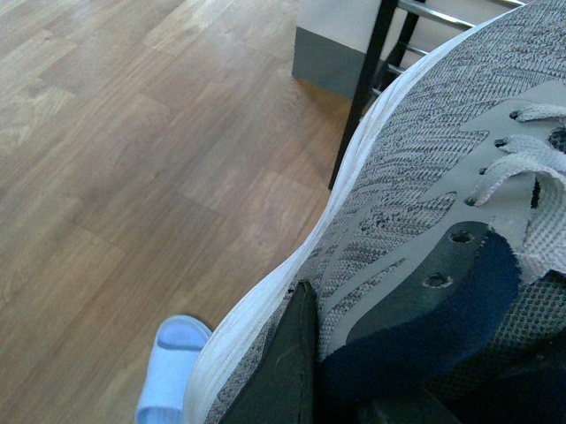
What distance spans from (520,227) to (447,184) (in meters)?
0.02

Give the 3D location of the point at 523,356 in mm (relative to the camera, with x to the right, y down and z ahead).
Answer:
(54, 31, 78)

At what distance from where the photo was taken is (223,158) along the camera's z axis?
2.686 feet

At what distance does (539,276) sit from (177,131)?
871mm

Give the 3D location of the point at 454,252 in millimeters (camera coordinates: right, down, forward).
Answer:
(32, 7, 65)

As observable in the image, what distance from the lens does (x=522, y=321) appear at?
0.246 feet

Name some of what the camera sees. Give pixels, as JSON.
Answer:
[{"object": "pale blue slipper", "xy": [172, 367]}]

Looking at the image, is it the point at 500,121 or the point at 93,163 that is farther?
the point at 93,163

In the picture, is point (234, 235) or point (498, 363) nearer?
point (498, 363)

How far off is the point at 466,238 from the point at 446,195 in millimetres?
19

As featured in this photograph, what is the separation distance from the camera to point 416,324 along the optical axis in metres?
0.06

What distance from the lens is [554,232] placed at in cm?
6.7

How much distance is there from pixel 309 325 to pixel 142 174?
0.79 meters

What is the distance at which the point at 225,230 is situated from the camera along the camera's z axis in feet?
2.39

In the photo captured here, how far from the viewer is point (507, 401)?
0.08 m

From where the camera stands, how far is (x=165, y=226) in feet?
2.38

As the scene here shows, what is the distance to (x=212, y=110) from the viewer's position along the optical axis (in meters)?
0.89
